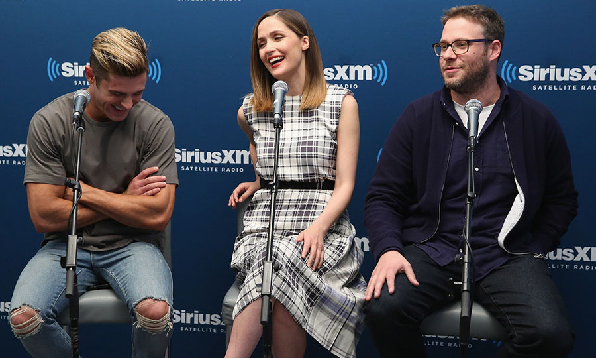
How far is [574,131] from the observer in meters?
3.02

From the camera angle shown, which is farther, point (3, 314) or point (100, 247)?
point (3, 314)

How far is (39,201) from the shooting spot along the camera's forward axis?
95.3 inches

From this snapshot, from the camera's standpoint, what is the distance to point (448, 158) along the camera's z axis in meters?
2.48

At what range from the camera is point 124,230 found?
2.57 metres

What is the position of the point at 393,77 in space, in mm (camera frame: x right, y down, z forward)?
(494, -521, 3145)

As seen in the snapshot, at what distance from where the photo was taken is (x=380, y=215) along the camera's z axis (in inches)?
98.9

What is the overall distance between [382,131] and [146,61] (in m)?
1.29

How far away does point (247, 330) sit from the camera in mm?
2229

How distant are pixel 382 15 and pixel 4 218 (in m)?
2.39

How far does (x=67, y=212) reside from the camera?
2.43 meters

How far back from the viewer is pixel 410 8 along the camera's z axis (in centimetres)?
309

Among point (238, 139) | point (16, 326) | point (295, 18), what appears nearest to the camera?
point (16, 326)

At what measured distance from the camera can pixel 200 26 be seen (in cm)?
327

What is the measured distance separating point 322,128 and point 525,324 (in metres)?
1.12

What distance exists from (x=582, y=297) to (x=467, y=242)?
1527 mm

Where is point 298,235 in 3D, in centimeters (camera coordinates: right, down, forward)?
(0, 22, 241)

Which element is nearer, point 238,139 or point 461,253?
point 461,253

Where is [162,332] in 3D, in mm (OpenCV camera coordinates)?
(-522, 591, 2350)

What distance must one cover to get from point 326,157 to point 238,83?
90 cm

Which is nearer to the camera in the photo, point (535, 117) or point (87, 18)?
point (535, 117)

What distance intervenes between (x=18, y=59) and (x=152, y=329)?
6.41ft

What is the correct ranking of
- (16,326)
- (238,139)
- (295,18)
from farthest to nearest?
(238,139) → (295,18) → (16,326)
